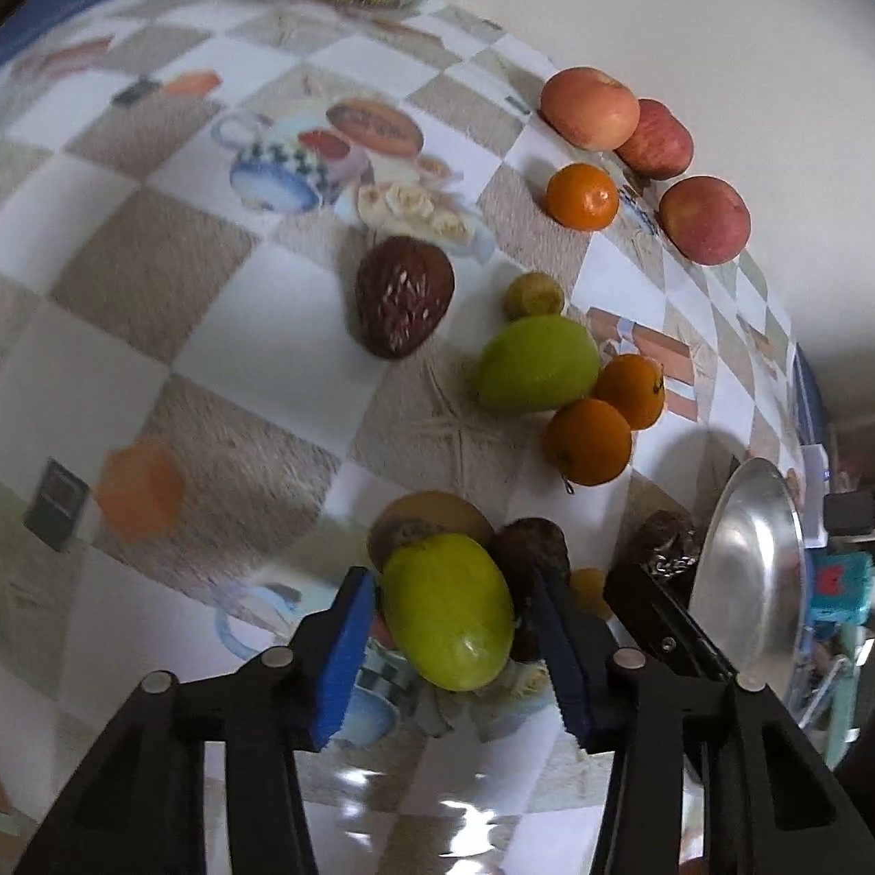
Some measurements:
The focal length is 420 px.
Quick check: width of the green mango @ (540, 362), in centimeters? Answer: About 3.5cm across.
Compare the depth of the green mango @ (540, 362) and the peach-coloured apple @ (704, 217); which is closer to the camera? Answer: The green mango is the nearer one.
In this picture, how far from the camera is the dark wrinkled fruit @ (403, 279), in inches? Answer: Depth: 5.0in.
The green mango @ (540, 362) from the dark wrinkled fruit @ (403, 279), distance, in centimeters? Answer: Approximately 5.5cm.
